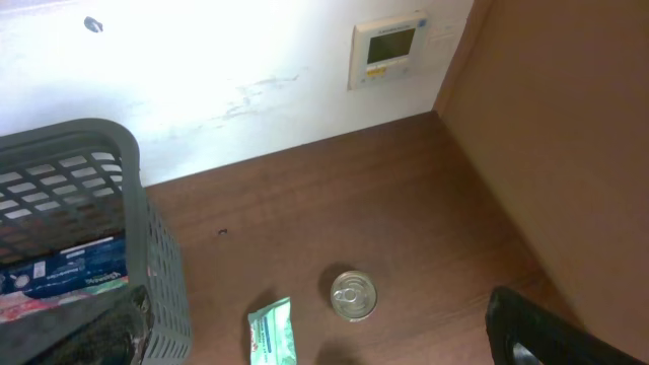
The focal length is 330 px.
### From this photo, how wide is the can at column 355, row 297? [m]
0.073 meters

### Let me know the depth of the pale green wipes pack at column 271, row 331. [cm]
48.5 centimeters

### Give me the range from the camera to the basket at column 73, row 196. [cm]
44.2 centimeters

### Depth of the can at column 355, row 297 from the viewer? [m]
0.522 meters

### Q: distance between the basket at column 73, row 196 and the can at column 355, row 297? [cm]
43.1 centimeters

